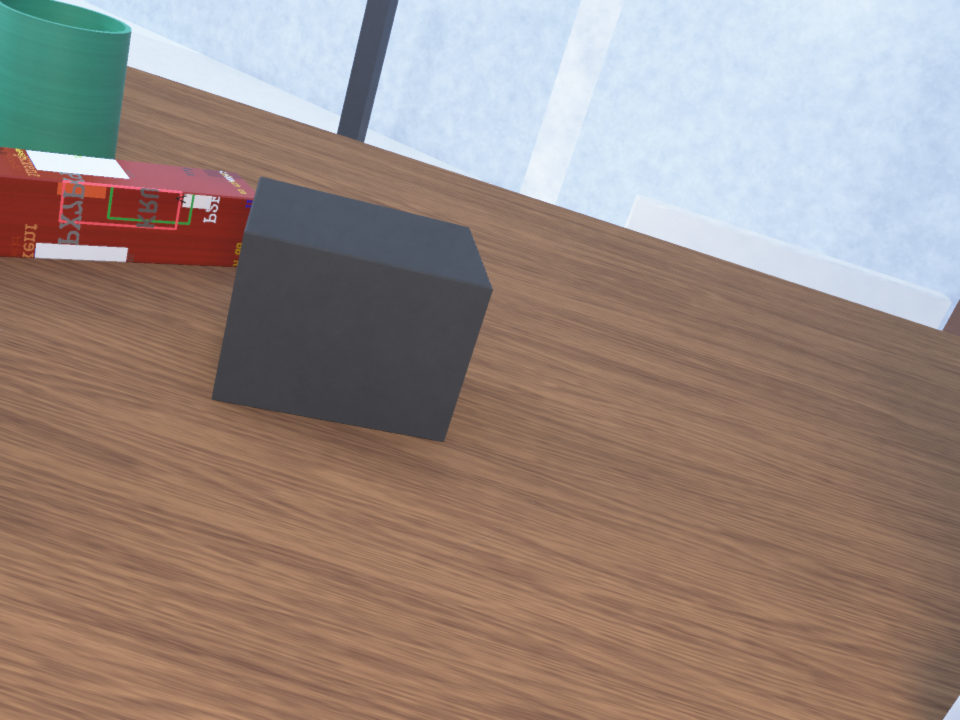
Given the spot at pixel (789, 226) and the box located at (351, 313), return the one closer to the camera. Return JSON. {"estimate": "box located at (351, 313)"}
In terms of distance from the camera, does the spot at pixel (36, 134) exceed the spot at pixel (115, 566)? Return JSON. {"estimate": true}
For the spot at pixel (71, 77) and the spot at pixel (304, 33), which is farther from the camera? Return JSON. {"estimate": "spot at pixel (304, 33)"}
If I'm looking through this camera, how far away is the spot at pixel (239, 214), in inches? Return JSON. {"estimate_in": 19.5}
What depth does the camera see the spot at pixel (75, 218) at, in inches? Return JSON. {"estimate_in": 17.6}
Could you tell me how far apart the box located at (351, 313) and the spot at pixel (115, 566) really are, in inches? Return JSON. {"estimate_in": 5.3}
